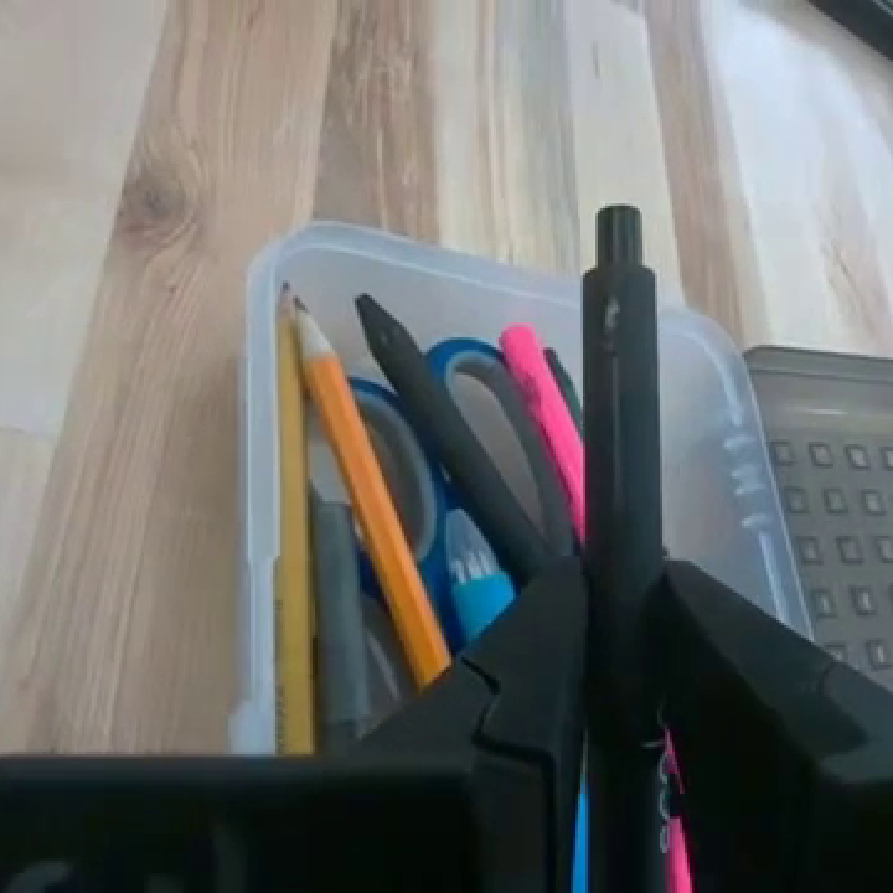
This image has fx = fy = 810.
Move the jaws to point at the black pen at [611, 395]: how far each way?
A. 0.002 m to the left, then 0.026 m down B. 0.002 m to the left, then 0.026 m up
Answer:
B
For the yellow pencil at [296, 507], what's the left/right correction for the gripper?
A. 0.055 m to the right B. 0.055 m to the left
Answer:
B
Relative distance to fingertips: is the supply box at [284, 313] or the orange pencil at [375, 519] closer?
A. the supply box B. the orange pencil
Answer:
B
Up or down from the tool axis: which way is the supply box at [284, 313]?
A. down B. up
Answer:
B
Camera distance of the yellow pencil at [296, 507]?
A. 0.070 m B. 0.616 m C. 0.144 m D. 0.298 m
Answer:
C
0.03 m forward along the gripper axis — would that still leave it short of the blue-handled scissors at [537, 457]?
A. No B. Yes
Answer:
B
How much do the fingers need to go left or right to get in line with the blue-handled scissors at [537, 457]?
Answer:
0.013 m to the left.
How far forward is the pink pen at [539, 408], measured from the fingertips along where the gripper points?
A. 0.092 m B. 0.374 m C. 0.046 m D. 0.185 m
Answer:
A
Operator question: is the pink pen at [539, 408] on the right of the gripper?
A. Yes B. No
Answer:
B
